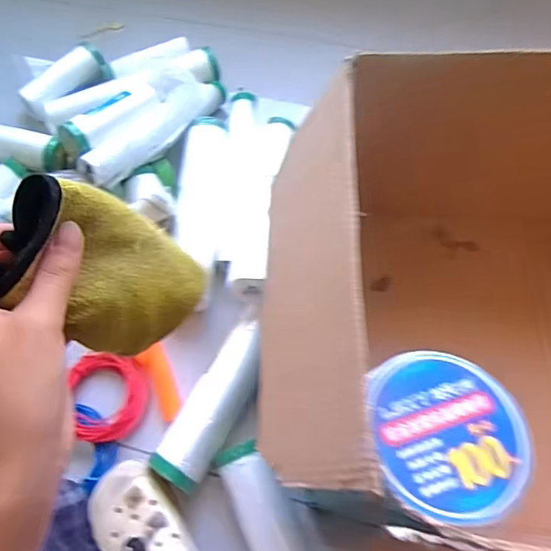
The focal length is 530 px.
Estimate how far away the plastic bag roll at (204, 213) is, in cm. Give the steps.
Endpoints: (214, 117), (197, 310)
Actual size ≈ 31.1 cm
Apparent size = √((214 - 197)² + (310 - 117)²) = 194 px
Depth = focal length · actual size / apparent size = 530 · 31.1 / 194 = 85.0 cm
